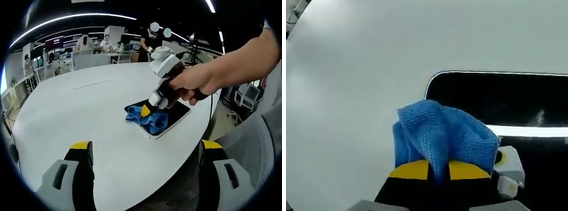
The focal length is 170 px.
From the camera's viewpoint, the closer of the white table at (404, 7) and the bunched blue cleaning cloth at (442, 136) is the bunched blue cleaning cloth.
Along the camera's viewing axis, pixel (379, 20) is 24 cm out.
The depth of pixel (498, 9) is 17 cm.
The range offset of pixel (370, 144) beyond pixel (544, 123) is 6 cm.
The camera sees pixel (389, 76) at a depth of 19 cm.
